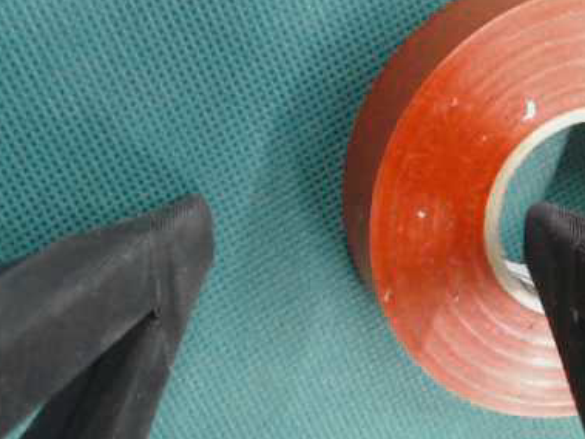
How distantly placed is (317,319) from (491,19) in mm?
63

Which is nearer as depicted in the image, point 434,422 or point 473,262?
point 473,262

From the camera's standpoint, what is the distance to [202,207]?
16.4 cm

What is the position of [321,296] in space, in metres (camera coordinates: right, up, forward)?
(0.005, -0.014, 0.176)

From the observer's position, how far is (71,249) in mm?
135

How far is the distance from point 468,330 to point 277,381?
38mm

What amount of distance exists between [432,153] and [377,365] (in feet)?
0.163

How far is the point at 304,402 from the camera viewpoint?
183 millimetres

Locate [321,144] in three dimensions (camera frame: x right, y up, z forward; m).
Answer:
(0.005, 0.013, 0.165)

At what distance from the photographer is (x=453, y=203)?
6.10 inches

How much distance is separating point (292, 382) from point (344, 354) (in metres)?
0.011

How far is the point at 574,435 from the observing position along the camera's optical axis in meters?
0.198

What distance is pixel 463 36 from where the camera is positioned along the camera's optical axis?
14.8cm

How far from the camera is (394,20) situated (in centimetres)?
16.0

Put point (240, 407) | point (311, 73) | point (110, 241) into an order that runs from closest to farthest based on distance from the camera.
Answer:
1. point (110, 241)
2. point (311, 73)
3. point (240, 407)

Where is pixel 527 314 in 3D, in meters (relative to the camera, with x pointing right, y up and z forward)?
(0.040, -0.016, 0.165)

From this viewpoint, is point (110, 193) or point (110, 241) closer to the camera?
point (110, 241)

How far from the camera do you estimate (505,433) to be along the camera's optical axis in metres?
0.195

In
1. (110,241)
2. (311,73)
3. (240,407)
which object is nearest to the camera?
(110,241)

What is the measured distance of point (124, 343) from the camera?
144 mm

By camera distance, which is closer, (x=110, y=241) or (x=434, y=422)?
(x=110, y=241)

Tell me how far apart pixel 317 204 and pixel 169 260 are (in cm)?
2.9
